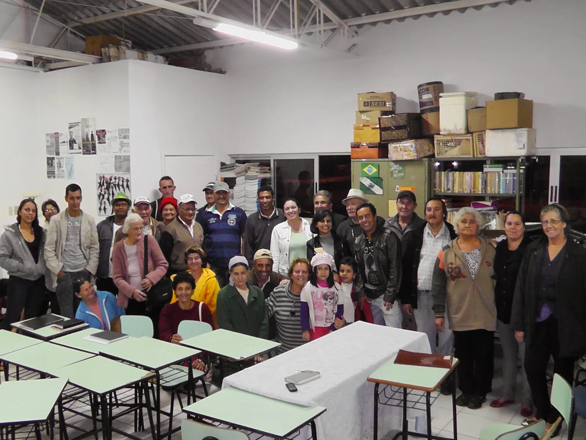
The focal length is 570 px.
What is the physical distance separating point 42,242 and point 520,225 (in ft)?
14.8

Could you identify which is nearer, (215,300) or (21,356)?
(21,356)

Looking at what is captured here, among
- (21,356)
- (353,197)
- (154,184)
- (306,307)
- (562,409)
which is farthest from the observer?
(154,184)

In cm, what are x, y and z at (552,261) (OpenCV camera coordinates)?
(179, 29, 391)

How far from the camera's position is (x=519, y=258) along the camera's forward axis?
4262mm

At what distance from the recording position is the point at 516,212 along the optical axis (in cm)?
432

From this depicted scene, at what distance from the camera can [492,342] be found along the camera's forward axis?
15.0 ft

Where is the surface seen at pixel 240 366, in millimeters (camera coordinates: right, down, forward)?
(-385, 1074, 4141)

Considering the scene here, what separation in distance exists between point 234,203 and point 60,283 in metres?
2.92

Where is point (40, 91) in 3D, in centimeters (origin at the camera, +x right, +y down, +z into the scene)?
(-372, -188, 833)

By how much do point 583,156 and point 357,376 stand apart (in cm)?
417

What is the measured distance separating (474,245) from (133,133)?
473 centimetres

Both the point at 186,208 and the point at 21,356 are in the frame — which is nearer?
the point at 21,356

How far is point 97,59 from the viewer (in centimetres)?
767

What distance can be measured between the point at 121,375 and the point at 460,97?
14.8 ft

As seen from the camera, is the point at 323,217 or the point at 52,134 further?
the point at 52,134

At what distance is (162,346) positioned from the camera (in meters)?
3.89

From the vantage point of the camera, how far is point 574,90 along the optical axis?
591 cm

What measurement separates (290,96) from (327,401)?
19.0ft

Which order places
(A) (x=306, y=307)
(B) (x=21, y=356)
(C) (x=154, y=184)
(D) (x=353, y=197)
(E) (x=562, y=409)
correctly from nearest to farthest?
1. (E) (x=562, y=409)
2. (B) (x=21, y=356)
3. (A) (x=306, y=307)
4. (D) (x=353, y=197)
5. (C) (x=154, y=184)

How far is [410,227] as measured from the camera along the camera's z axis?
493 cm

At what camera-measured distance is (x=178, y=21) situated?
7867 mm

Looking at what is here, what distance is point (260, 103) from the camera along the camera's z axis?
833cm
